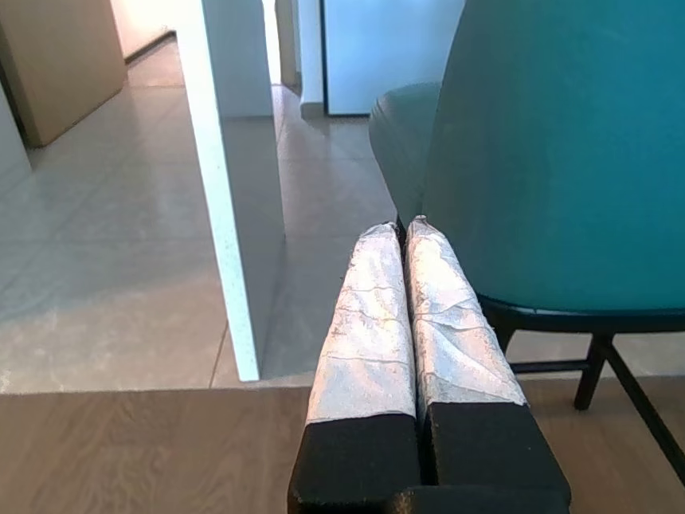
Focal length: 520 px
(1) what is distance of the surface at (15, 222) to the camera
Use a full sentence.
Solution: The surface at (15, 222) has a depth from the camera of 172.8 cm.
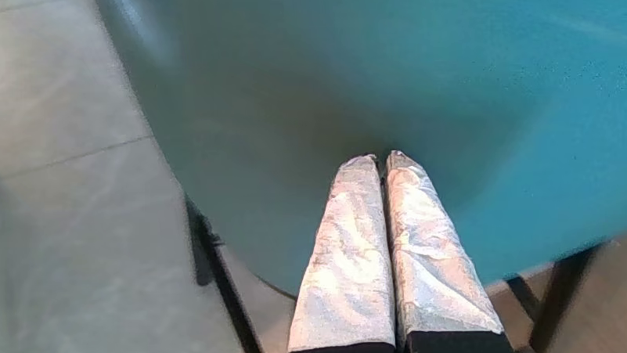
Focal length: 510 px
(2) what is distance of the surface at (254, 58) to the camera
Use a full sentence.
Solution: The surface at (254, 58) has a depth from the camera of 13.5 cm.
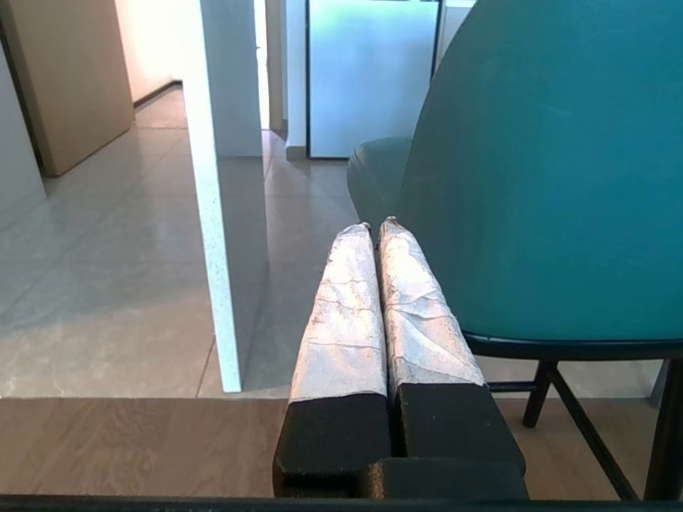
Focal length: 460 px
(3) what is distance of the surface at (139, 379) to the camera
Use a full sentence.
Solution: The surface at (139, 379) has a depth from the camera of 109.2 cm.
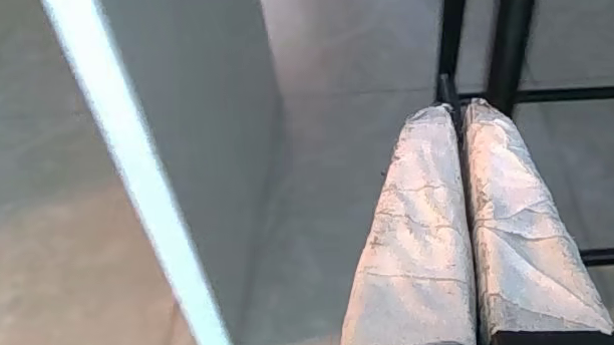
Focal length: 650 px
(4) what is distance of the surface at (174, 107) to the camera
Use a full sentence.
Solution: The surface at (174, 107) has a depth from the camera of 72.7 cm.
